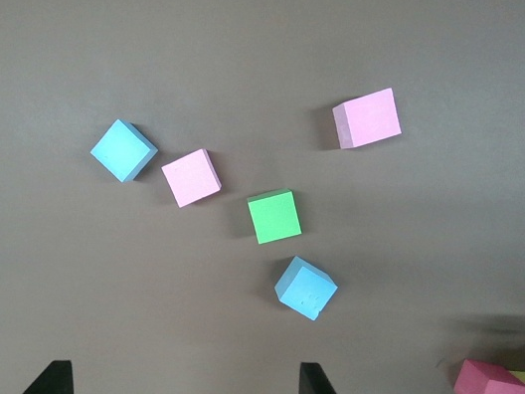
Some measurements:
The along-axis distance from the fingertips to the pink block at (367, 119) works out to 13.7 inches.
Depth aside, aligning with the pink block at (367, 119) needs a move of 8.4 inches to the right and 7.3 inches up.
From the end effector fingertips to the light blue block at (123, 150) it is 16.3 inches.
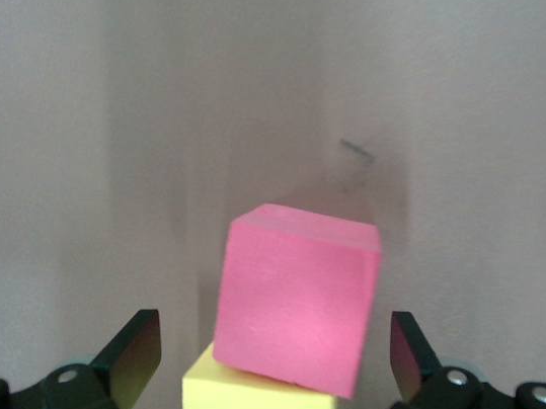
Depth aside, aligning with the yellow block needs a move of 0.8 inches to the left and 0.8 inches down.
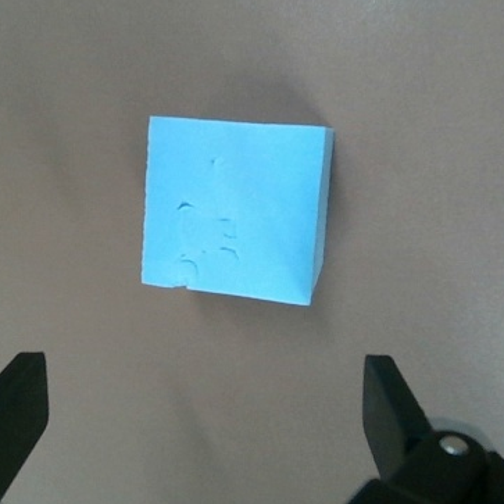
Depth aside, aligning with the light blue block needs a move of 0.4 inches to the right and 2.3 inches up.
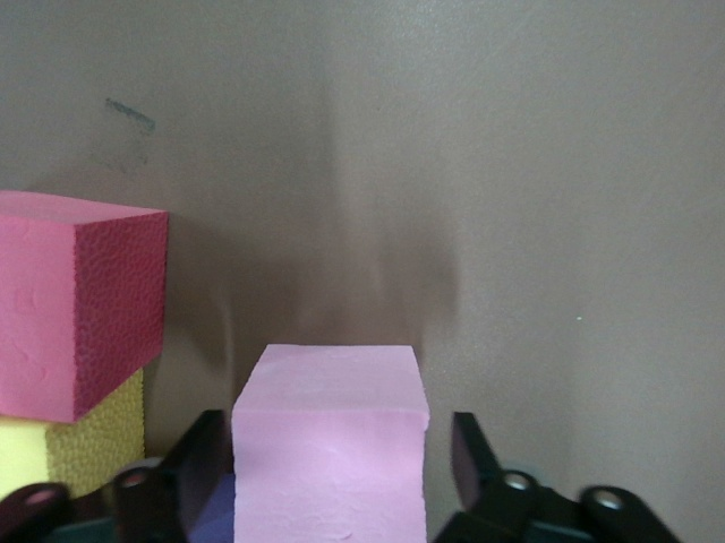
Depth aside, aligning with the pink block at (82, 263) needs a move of 2.7 inches to the left and 2.7 inches up.
